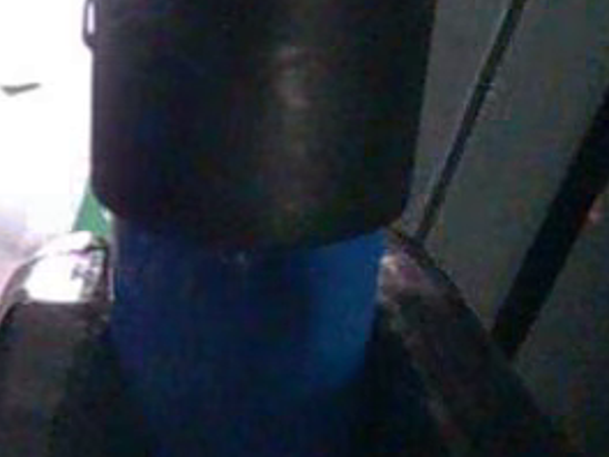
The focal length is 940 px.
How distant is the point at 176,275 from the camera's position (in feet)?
0.21

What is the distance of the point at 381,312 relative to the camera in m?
0.08

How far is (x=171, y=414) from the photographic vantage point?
0.222 feet

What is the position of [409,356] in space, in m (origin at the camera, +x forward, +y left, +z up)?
(0.072, -0.007, -0.009)

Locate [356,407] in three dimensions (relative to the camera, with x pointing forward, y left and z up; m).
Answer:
(0.073, -0.004, -0.013)

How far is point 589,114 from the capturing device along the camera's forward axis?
39.3cm

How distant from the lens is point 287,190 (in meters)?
0.06

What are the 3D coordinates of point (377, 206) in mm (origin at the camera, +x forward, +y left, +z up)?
(64, -5, 1)

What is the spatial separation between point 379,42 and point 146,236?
2.0cm

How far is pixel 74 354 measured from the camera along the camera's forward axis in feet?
0.22

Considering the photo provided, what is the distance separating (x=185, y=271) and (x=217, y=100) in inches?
0.47

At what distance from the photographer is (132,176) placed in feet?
0.20

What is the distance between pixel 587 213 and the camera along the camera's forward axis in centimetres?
41.5

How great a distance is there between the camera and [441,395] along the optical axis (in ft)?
0.23
